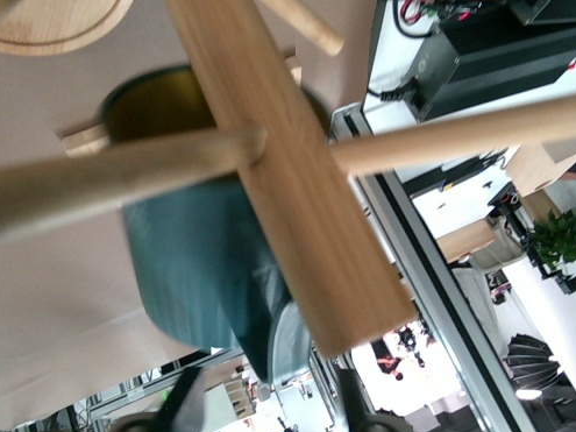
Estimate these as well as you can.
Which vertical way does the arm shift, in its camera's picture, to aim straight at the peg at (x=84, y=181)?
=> Up.
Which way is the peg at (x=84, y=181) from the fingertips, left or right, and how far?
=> Left: 22 millimetres.
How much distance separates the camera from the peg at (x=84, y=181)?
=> About 68 millimetres.
